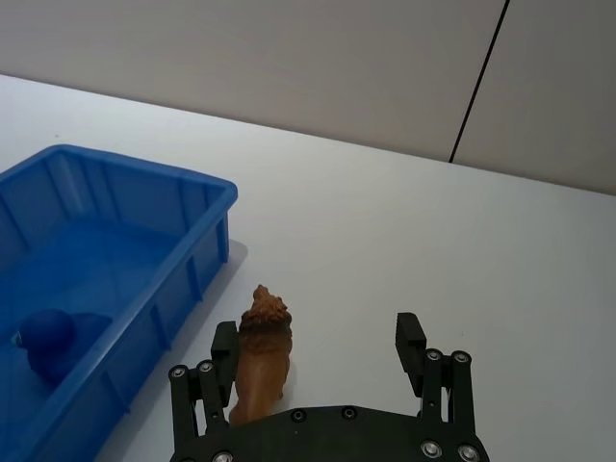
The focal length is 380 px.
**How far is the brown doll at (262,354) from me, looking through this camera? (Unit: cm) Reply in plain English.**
About 20.9 centimetres from the camera.

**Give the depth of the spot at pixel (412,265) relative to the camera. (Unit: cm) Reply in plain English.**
It's roughly 36.3 centimetres from the lens.

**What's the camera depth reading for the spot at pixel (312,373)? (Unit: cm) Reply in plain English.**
26.8 centimetres.

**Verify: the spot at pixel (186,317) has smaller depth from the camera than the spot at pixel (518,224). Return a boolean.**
true

